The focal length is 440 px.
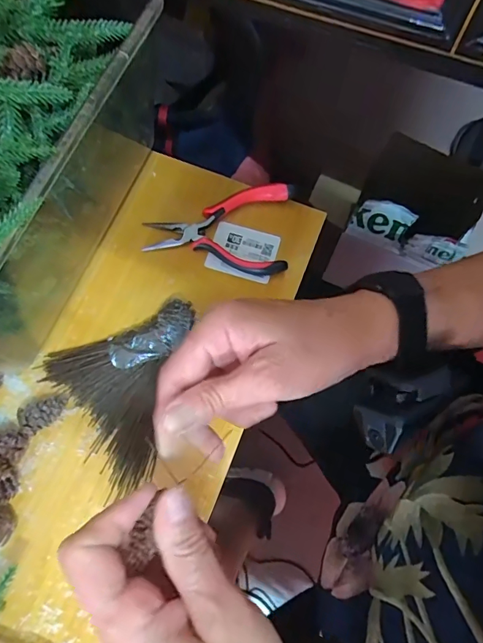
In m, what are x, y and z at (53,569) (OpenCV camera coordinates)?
(-0.136, 0.179, 0.316)

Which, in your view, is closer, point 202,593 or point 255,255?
point 202,593

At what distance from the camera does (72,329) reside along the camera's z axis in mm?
369

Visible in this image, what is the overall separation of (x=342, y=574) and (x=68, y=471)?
0.218 m

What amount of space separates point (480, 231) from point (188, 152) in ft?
2.382

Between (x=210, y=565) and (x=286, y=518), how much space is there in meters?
0.609

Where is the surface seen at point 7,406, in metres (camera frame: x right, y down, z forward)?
(-0.185, 0.067, 0.347)

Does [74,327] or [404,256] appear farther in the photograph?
[404,256]

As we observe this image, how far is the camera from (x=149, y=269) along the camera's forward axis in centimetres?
39.2

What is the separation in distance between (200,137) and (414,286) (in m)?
0.511

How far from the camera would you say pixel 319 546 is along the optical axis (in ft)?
2.442

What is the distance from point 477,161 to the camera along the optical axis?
1.035 m

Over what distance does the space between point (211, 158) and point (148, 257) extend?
14.06 inches

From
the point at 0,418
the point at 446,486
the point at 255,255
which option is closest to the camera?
the point at 446,486

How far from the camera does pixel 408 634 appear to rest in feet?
0.823

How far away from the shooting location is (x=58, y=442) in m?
0.340

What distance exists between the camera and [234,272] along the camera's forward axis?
38.9cm

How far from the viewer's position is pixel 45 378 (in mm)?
353

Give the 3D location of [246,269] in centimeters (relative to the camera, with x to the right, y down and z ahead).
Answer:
(0.5, -4.6, 38.5)

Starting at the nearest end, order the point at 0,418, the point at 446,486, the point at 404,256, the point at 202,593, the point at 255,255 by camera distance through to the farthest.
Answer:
the point at 202,593 → the point at 446,486 → the point at 0,418 → the point at 255,255 → the point at 404,256

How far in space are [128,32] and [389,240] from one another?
1.664 ft

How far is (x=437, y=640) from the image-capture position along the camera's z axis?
23.6 centimetres

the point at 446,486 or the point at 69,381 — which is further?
the point at 69,381
